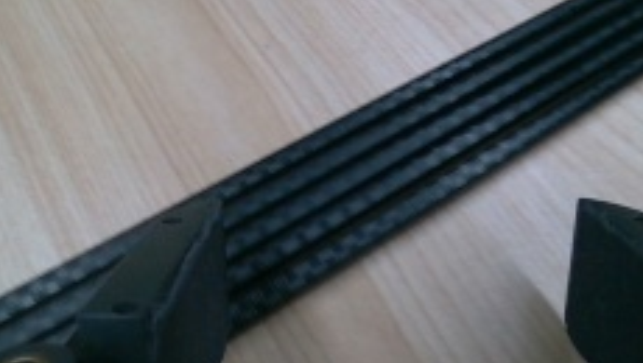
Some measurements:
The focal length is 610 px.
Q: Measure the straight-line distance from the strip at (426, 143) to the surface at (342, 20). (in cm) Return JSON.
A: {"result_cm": 4.1}
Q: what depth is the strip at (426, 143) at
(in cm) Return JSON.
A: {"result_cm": 12.2}
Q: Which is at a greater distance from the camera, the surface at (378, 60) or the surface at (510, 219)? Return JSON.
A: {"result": "surface at (378, 60)"}
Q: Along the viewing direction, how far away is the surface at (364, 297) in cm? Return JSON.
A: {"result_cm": 11.2}
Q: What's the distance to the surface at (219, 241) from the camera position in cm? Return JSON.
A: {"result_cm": 8.8}
